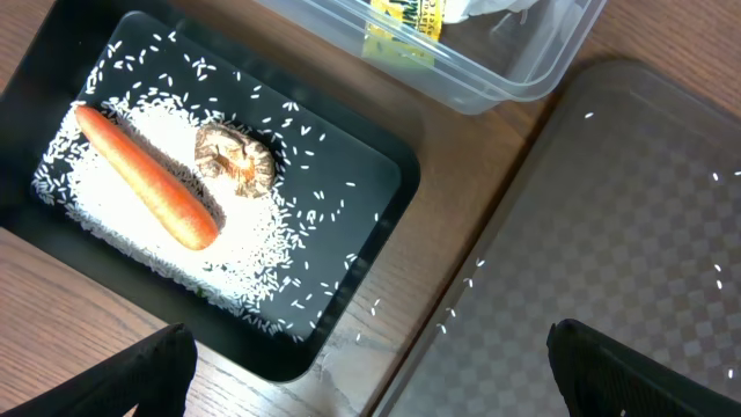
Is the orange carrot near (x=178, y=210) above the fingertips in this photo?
yes
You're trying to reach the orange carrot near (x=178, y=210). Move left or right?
left
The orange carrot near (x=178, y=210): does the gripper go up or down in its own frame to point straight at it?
down
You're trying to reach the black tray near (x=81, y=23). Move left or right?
left
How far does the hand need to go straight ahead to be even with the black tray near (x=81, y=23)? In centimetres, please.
23
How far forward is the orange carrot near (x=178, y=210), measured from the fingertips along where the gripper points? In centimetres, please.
16
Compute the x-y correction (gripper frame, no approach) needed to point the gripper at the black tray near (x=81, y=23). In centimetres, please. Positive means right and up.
(-21, 7)
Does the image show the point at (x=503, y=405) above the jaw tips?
no
